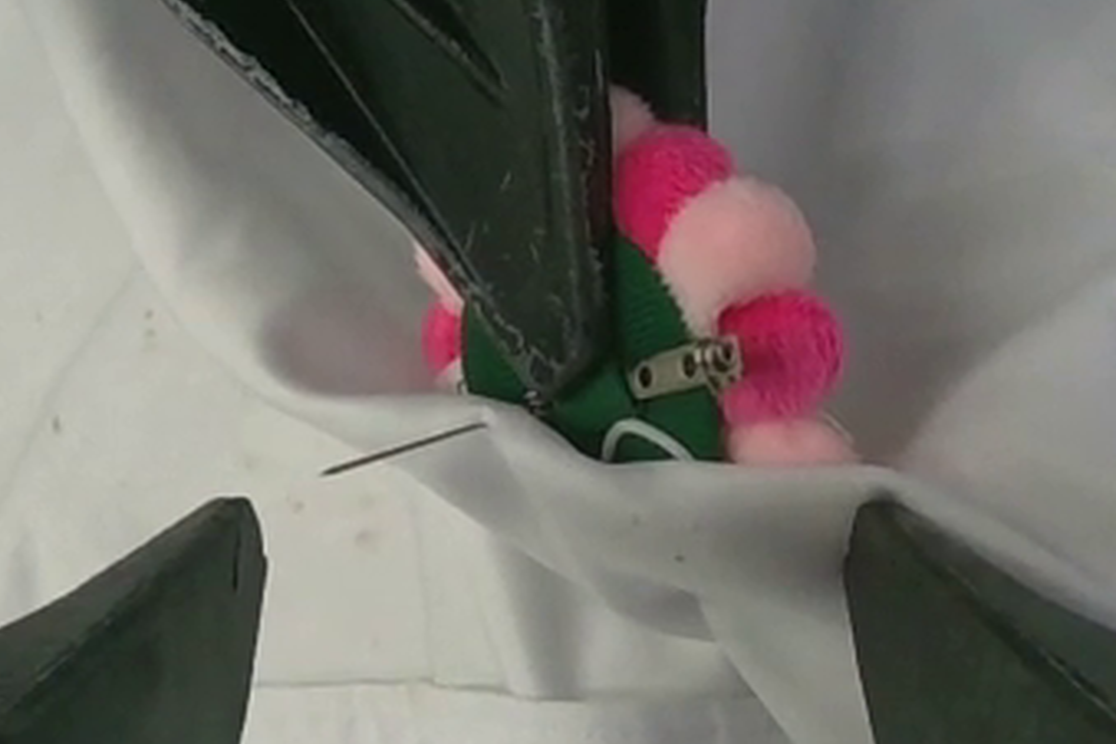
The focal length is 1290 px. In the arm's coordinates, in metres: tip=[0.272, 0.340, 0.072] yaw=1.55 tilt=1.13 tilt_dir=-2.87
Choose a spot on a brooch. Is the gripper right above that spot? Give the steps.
Brooch: at (719, 268)
Spot straight below the gripper: (582, 533)
Gap right in the image ≈ 0.021 m
Gap up in the image ≈ 0.028 m
Image right, in the arm's axes = (cos(yaw), sin(yaw)) = (cos(1.55), sin(1.55)) = (0.021, 1.000)
Image up, in the arm's axes = (-sin(yaw), cos(yaw)) = (-1.000, 0.021)
Move = gap right × image right + gap up × image up = 0.021 × (0.021, 1.000) + 0.028 × (-1.000, 0.021) = (-0.028, 0.022) m
New position = tip + move = (0.272, 0.340) + (-0.028, 0.022) = (0.244, 0.362) m
Distance to move = √((-0.028)² + 0.022²) = 0.036 m
Lined up (within 0.02 m)? 0.036 ≥ 0.02, so no
